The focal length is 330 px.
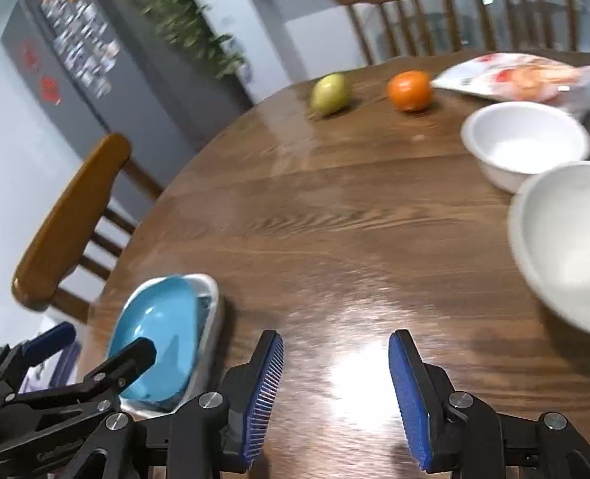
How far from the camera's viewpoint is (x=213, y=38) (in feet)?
3.883

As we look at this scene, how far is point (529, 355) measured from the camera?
0.528ft

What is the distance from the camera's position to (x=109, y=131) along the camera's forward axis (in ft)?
4.164

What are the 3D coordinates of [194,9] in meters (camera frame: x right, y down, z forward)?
(-0.454, -0.964, 1.084)

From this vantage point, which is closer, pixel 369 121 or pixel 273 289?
pixel 273 289

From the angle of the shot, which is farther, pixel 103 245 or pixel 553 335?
pixel 103 245

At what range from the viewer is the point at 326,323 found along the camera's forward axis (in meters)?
0.250

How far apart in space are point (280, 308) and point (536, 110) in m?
0.312

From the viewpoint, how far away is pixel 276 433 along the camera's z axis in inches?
8.14

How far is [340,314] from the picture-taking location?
24.9cm

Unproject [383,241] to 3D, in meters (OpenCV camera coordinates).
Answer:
(0.077, 0.001, 0.277)

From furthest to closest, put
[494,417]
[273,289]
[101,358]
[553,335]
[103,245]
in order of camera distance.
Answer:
[103,245] → [101,358] → [273,289] → [553,335] → [494,417]

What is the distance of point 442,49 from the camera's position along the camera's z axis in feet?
3.406

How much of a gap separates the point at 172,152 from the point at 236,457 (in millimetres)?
1366

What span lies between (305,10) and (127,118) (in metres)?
0.874

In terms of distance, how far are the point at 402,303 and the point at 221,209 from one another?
0.283 metres

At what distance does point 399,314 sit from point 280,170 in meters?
0.268

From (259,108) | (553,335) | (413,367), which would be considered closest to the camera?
(413,367)

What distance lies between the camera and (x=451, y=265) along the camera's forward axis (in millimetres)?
232

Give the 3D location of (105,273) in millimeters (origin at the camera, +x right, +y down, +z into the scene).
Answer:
(-361, 58, 545)

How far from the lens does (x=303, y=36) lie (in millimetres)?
1285

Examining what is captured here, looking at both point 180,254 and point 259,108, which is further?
point 259,108

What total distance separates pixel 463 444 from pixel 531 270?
0.135 meters
